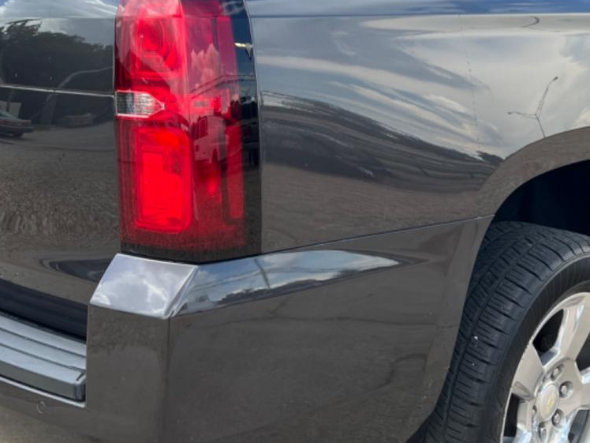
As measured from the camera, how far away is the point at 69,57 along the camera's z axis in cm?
173

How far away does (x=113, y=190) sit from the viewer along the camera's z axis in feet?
5.60

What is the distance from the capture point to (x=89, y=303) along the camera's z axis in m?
1.68

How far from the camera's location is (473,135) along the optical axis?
6.31 ft

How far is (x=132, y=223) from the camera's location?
1.68 metres

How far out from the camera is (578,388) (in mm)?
2356

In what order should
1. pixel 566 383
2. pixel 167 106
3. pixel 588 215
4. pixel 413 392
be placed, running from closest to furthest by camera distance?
pixel 167 106 → pixel 413 392 → pixel 566 383 → pixel 588 215

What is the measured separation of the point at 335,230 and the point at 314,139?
18cm

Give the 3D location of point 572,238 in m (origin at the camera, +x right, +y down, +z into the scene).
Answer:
(0.68, 0.04, 2.26)

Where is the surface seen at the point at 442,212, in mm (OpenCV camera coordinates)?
(302, -19, 1880)

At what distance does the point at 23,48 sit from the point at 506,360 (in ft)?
3.96

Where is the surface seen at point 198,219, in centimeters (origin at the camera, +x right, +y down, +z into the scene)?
(-17, 0, 162)

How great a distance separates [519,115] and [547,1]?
369 mm

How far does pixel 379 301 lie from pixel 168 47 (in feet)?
2.07

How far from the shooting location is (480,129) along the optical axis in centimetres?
194

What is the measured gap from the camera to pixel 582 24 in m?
2.26

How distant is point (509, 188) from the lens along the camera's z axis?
2.04 meters

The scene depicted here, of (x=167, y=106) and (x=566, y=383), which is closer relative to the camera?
(x=167, y=106)

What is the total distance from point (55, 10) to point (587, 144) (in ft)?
4.24

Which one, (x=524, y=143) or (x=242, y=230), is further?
(x=524, y=143)

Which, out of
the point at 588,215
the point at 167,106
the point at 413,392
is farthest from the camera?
the point at 588,215

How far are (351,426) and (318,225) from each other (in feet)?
1.46

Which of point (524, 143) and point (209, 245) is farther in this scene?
point (524, 143)
